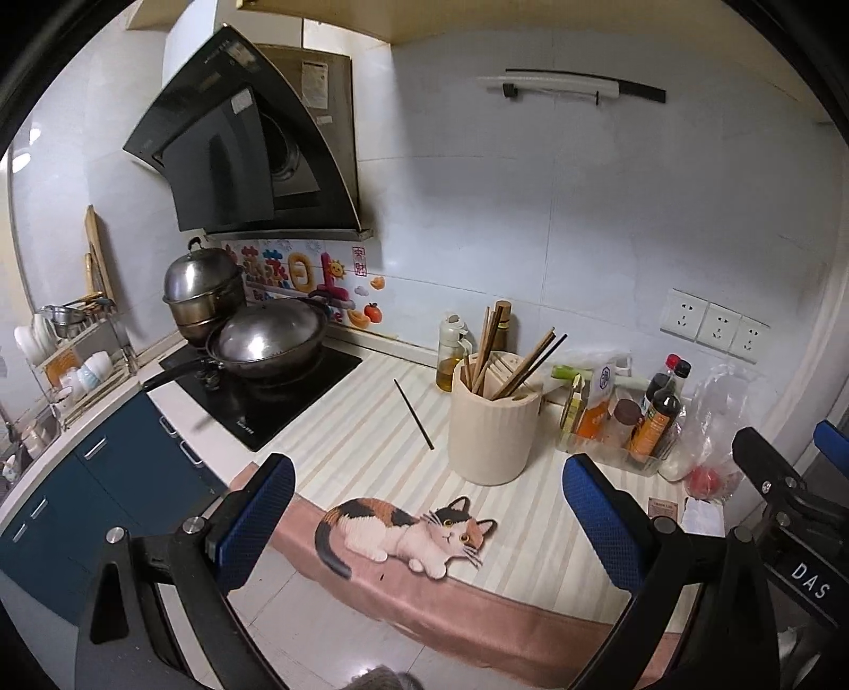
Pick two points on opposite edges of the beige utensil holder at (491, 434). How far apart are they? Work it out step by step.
Actual size ≈ 14.3 cm
Edges: (449, 419), (534, 435)
Size in the image = √((534 - 449)² + (435 - 419)²) = 86 px
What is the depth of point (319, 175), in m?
0.566
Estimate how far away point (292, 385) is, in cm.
78.3
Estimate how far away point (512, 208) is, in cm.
55.8
